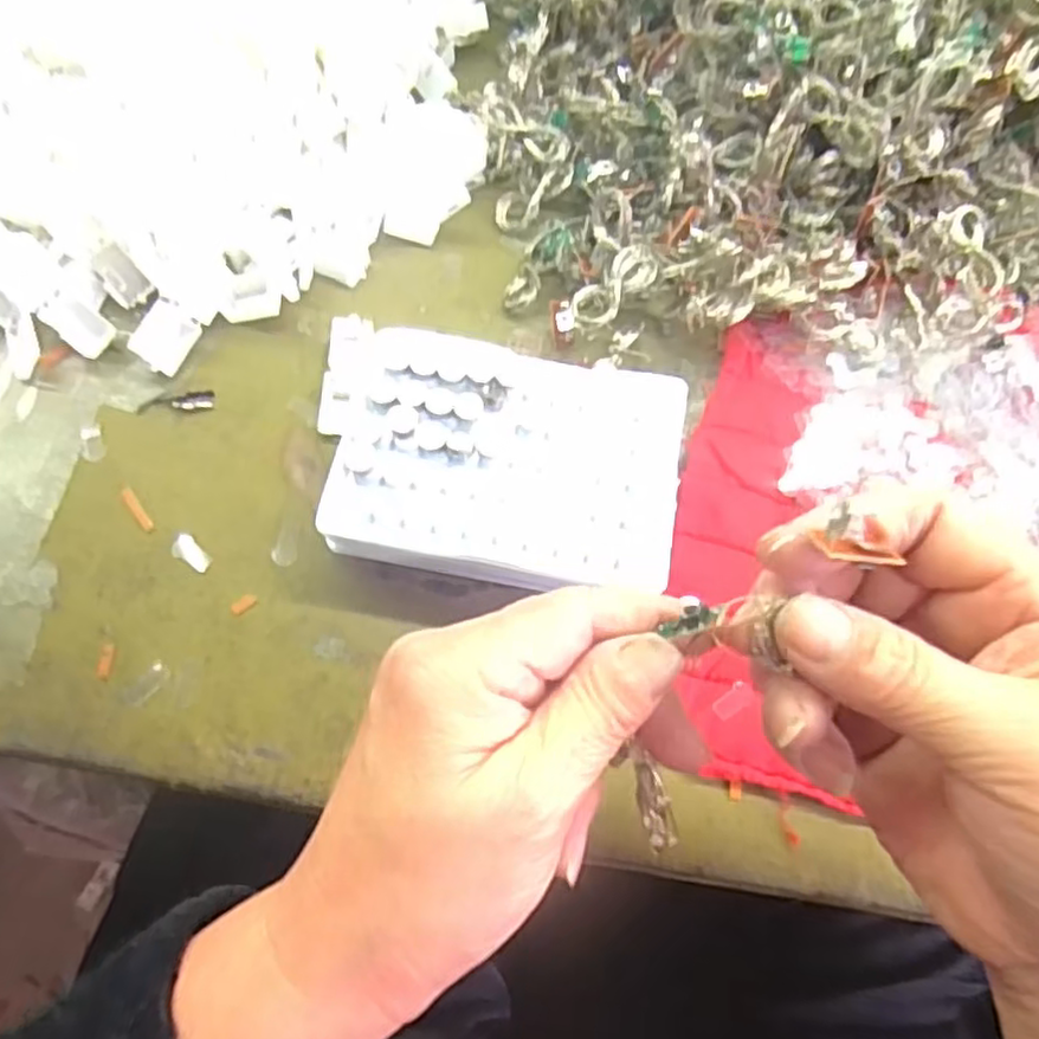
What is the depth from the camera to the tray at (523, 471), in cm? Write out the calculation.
Opposite edges: (317, 429), (678, 492)
True size parallel to the image plane ≈ 15.0 cm
Size in pixels = sqrt((678 - 317)^2 + (492 - 429)^2) = 366 px
Focal length ≈ 780 px
Distance = focal length * true size / size in pixels = 780 * 15.0 / 366 = 32.0 cm
